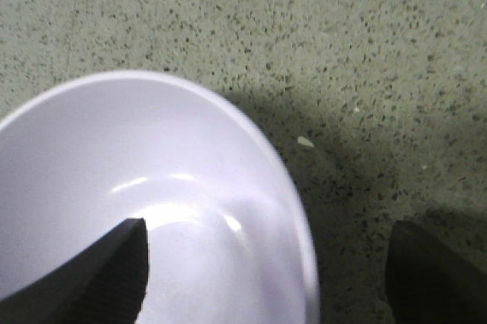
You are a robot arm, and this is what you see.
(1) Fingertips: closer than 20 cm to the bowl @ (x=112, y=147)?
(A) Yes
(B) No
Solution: A
